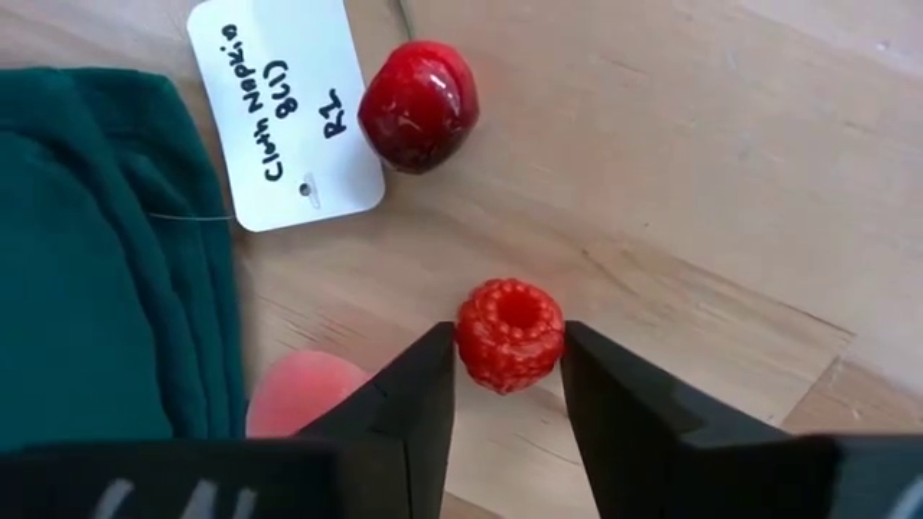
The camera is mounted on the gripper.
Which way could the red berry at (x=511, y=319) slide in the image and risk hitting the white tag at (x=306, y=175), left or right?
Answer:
left
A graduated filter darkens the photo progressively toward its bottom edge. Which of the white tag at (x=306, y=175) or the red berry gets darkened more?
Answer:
the red berry
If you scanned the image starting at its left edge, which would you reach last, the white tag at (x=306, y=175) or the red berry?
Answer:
the red berry
